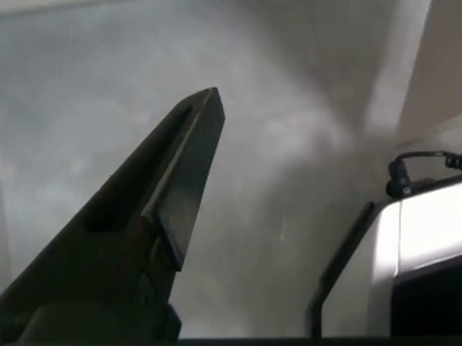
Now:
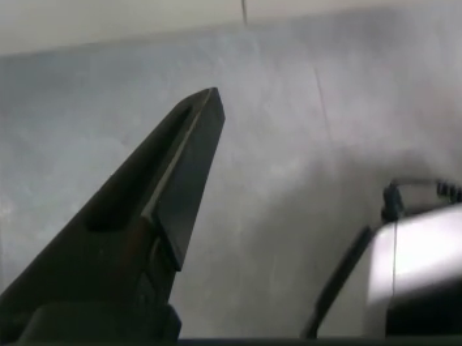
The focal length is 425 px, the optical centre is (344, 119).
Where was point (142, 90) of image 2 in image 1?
[139, 51]
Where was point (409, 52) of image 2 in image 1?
[411, 12]
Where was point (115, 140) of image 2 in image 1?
[113, 101]
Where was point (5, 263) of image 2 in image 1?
[10, 222]
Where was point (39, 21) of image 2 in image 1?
out of view
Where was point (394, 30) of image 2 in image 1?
out of view
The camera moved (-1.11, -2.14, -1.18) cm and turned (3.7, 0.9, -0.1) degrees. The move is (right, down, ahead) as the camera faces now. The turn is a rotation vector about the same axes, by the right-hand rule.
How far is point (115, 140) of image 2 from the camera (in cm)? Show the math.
In image 1: (113, 101)
Lens distortion: small
Corrected for the turn = (113, 101) rotated by (-3.7, -0.9, 0.1) degrees = (104, 128)
Parallax in y = 128 - 140 = -12 px
Pixels from centre = 128 - 119 = 9 px
Depth = (focal length * move down - pixels from centre * move ahead) / parallax = (425 * (-2.14) - 9 * (-1.18)) / (-12) = (-909.5 - (-10.62)) / (-12) = -898.88 / (-12) = 74.9 cm
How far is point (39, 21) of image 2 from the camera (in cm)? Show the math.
In image 1: out of view, so can't triangulate
Depth by eye ≈ 56.7 cm
